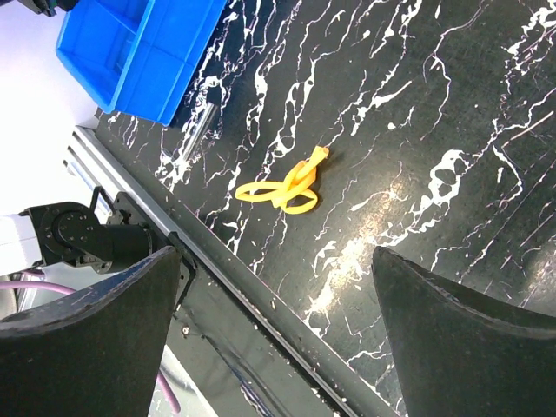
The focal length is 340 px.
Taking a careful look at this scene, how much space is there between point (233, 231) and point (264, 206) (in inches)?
2.05

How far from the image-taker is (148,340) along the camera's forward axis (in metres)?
0.112

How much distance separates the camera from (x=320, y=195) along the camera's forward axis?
325 mm

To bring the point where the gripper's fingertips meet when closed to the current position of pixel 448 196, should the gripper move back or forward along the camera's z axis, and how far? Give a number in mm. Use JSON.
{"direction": "forward", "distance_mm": 111}

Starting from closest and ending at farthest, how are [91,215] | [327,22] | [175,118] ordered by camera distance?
[327,22]
[91,215]
[175,118]

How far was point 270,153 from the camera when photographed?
1.182 feet

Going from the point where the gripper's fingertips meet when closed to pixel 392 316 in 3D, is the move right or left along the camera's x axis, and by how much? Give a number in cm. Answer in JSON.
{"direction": "right", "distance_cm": 4.2}

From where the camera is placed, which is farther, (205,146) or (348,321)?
(205,146)

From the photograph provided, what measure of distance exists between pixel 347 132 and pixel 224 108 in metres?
0.165

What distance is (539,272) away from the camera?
226 mm

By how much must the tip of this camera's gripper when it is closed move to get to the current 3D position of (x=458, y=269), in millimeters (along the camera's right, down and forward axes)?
(135, 24, 105)

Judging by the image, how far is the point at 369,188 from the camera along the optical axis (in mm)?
297

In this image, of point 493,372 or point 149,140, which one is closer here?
point 493,372

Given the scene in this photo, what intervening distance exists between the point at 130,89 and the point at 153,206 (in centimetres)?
16.2

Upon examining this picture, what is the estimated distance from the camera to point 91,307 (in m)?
0.083

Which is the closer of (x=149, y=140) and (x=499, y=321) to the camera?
(x=499, y=321)

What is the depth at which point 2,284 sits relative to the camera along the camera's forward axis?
328 mm

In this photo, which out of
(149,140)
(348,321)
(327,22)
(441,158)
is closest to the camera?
(441,158)

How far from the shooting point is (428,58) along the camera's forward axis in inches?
10.74

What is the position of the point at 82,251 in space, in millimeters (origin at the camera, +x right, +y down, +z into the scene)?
(-215, 42, 365)

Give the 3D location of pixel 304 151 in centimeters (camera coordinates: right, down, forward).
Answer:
(2.3, -6.0, 33.7)

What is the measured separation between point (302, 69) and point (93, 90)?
0.259 meters

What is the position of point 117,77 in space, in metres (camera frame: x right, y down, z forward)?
(-0.254, -0.208, 0.523)

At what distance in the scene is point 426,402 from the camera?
0.315 ft

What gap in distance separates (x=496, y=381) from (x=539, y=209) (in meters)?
0.213

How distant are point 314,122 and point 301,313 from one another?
0.186 metres

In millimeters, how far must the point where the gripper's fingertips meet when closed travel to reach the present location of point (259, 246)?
216
